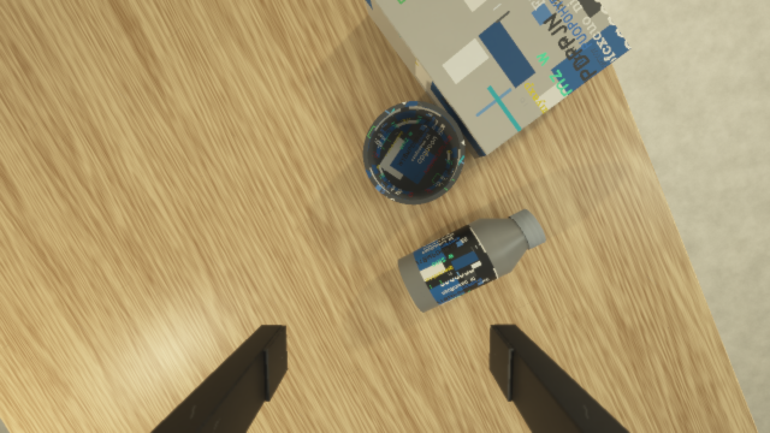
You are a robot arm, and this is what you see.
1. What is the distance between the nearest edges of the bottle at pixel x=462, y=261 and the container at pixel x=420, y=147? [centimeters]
3.3 centimeters
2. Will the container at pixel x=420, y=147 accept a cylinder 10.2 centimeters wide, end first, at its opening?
No
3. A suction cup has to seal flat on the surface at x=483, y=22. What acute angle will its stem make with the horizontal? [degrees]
90 degrees
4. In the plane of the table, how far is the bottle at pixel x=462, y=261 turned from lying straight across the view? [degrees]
29 degrees
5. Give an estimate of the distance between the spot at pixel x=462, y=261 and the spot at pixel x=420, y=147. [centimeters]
10.4 centimeters
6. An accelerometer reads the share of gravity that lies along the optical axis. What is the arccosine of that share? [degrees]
10 degrees
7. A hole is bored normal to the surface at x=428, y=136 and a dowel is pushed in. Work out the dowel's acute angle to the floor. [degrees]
89 degrees
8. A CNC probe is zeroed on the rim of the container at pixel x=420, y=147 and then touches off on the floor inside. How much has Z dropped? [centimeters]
4.3 centimeters
